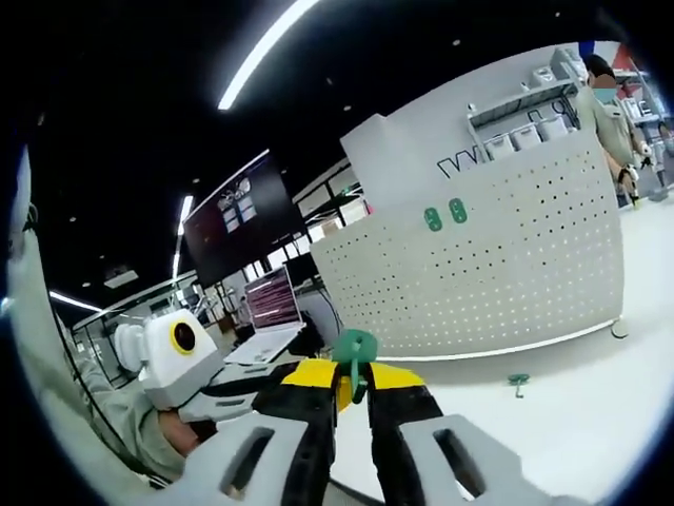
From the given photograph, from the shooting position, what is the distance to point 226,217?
0.775 m

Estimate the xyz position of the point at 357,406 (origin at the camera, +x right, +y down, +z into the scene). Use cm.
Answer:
(1.7, 32.6, 41.8)

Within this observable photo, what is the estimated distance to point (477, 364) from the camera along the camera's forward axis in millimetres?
377

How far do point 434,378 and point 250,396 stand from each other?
0.419 meters

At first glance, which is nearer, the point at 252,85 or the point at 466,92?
the point at 252,85

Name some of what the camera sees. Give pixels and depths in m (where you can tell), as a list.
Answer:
- open laptop (272, 311): 0.882 m
- white table (590, 421)
- board (495, 264): 0.334 m

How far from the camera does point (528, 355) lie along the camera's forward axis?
30.4cm

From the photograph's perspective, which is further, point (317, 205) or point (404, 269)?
point (317, 205)

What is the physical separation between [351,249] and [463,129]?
2684 mm

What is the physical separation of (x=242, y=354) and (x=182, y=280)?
5282 millimetres

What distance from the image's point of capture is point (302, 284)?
3.222 meters

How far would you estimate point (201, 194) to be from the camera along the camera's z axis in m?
2.578

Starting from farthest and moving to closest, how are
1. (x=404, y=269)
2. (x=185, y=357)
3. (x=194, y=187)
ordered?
(x=194, y=187), (x=404, y=269), (x=185, y=357)

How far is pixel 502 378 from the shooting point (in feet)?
0.971

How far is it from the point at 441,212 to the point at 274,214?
561mm

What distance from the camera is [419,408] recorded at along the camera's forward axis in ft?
0.217

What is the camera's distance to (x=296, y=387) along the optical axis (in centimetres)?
7.6

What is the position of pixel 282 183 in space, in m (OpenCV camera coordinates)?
(-0.228, -0.257, 0.707)
